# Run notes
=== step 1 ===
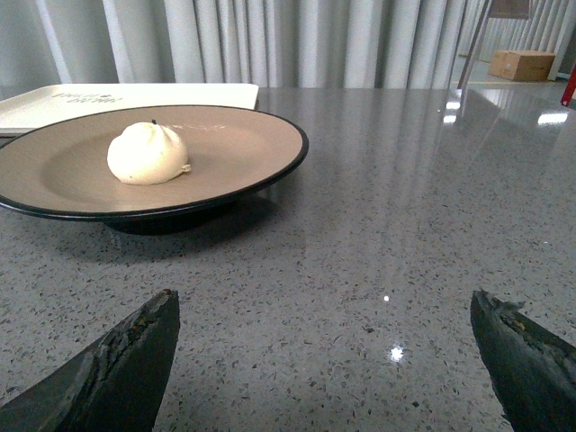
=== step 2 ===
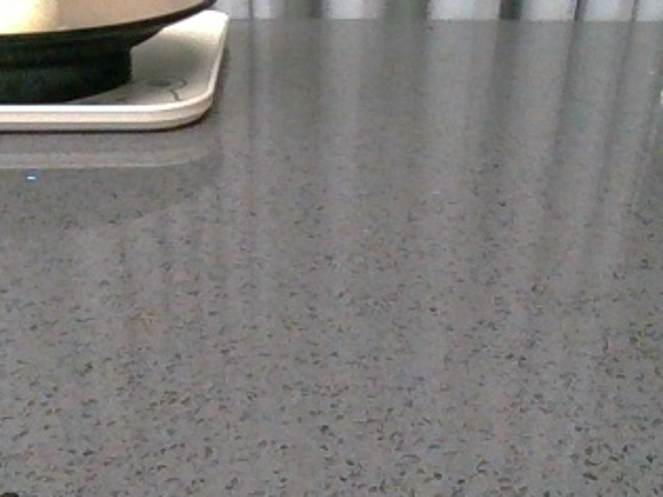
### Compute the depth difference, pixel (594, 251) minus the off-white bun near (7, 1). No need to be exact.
Approximately -0.14 m.

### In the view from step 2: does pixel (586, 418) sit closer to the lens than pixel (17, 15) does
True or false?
true

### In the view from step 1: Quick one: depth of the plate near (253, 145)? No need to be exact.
0.32 m from the camera.

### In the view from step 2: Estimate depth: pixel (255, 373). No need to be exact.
0.24 m, roughly.

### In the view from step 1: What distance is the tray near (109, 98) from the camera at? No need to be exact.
Roughly 0.59 m from the viewpoint.

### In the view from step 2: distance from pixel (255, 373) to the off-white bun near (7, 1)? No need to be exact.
I'd say 0.32 m.

